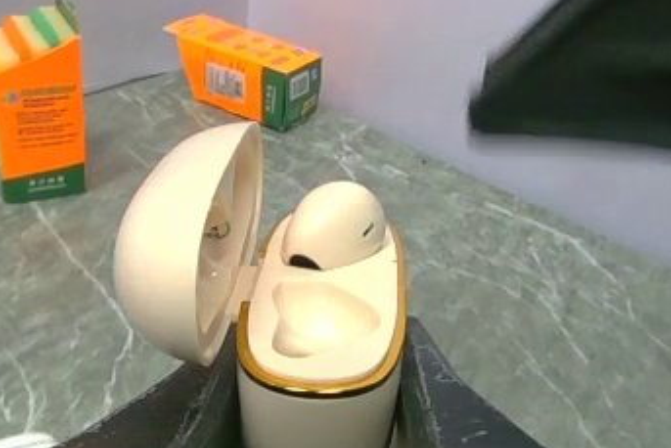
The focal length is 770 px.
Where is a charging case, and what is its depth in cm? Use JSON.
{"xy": [319, 337], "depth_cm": 10.5}
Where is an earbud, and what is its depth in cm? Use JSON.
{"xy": [337, 225], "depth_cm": 11.7}
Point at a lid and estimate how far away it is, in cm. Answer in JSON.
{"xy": [184, 243], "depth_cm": 9.3}
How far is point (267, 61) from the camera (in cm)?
78.6
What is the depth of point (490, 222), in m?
0.731
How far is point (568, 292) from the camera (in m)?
0.655
